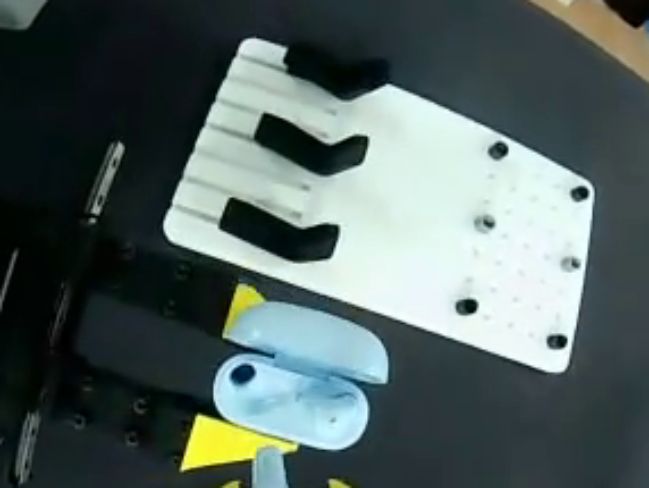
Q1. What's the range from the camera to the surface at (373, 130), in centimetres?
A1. The camera is 32.2 cm from the surface at (373, 130).

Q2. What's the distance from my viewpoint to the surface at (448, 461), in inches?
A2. I'd say 11.4 in.

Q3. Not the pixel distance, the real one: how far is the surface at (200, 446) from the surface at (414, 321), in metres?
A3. They're about 0.188 m apart.

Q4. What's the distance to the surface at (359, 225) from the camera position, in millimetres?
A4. It's 305 mm away.

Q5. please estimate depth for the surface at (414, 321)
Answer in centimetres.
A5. Looks like 30.0 cm.

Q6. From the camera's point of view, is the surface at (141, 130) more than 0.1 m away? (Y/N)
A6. Y

